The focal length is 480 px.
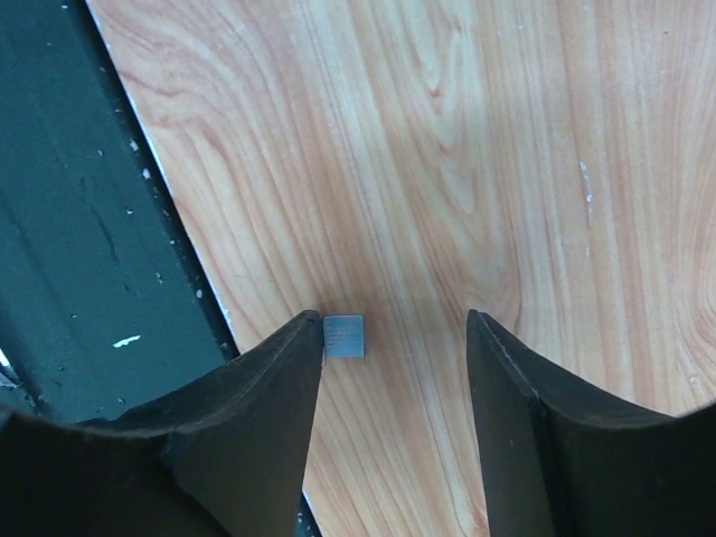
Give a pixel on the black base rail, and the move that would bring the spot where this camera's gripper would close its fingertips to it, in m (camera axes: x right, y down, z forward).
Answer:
[36, 224], offset (-0.096, -0.030, -0.007)

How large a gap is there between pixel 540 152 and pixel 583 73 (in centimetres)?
2.4

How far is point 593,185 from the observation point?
139 millimetres

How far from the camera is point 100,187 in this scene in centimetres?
13.9

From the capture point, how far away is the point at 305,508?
0.178m

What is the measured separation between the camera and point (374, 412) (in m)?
0.165

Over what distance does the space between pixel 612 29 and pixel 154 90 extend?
12.5 cm

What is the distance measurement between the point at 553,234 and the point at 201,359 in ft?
0.385

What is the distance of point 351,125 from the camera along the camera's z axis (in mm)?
135

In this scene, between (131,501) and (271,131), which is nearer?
(131,501)

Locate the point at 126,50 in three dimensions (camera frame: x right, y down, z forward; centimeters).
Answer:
(-6.0, -5.7, 12.9)

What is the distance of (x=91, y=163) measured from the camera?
5.40 inches

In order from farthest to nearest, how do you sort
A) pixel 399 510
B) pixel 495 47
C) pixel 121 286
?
pixel 399 510 → pixel 121 286 → pixel 495 47

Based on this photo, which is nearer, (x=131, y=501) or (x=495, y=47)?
(x=131, y=501)

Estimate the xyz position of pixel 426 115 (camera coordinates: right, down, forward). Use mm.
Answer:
(20, -43, 133)

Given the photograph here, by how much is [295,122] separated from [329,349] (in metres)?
0.070

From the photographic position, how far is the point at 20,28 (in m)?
0.127

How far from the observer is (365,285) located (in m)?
0.150
